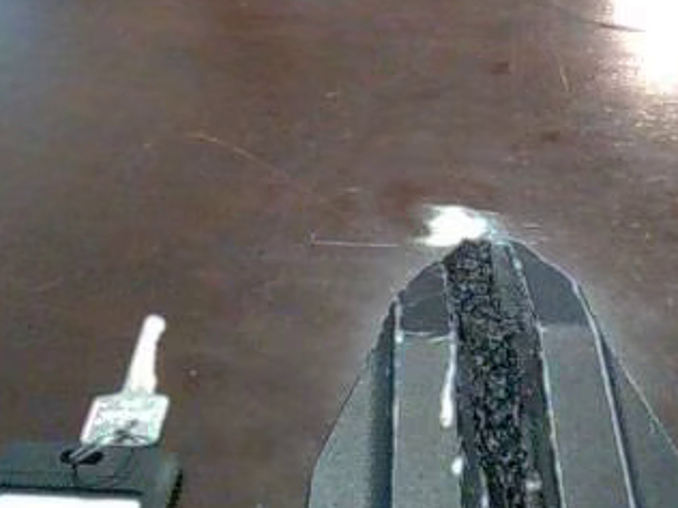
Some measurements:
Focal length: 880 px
Operator: Between pixel <488, 431> and pixel <385, 129>, how far is it, in cm? Just the number.
Robot: 28.6
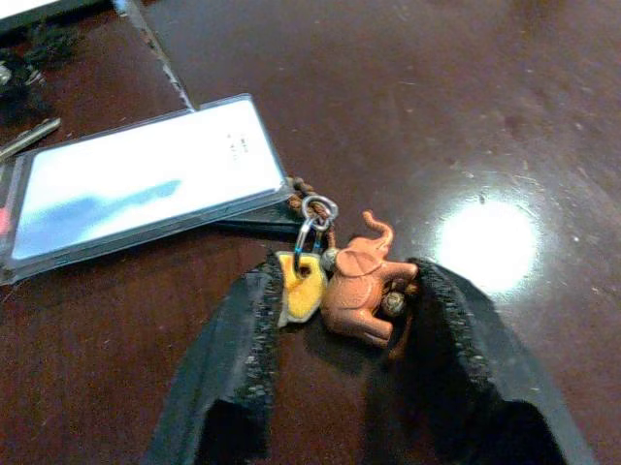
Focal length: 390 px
Operator: Between the keys located at <335, 281> and the orange elephant charm located at <361, 283>, how far is it, in cm? Just the number.
Robot: 0.8
